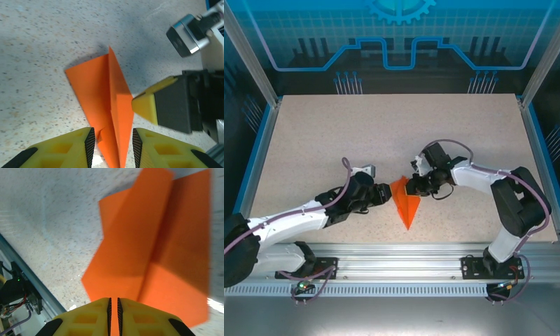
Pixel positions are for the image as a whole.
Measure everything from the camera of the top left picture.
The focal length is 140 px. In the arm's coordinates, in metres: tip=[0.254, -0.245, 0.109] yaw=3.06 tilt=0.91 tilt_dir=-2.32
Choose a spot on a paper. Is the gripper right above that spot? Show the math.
Paper: at (105, 95)
Going straight down, the gripper lands at: (65, 122)
Error right in the picture ≈ 0.058 m
Error up in the picture ≈ 0.039 m
Picture right, in the arm's axes = (cos(yaw), sin(yaw)) = (cos(3.06), sin(3.06)) = (-0.997, 0.082)
Picture up, in the arm's axes = (-sin(yaw), cos(yaw)) = (-0.082, -0.997)
Move = error right × picture right + error up × picture up = 0.058 × (-0.997, 0.082) + 0.039 × (-0.082, -0.997) = (-0.061, -0.034) m
Goal = tip + move = (0.254, -0.245) + (-0.061, -0.034) = (0.193, -0.279) m
Distance to move = √((-0.061)² + (-0.034)²) = 0.070 m
Lined up (within 0.02 m)? 0.070 ≥ 0.02, so no
